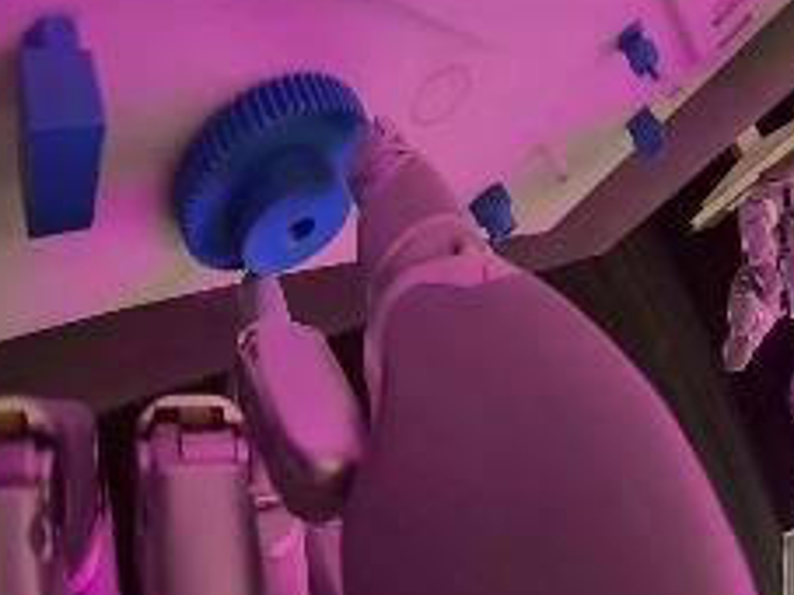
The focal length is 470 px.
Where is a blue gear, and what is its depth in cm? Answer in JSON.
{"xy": [260, 190], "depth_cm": 12.1}
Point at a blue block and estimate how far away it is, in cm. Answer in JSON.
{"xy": [64, 124], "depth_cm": 6.1}
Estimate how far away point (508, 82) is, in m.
0.171
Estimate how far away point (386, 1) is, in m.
0.110
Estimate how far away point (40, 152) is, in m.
0.061
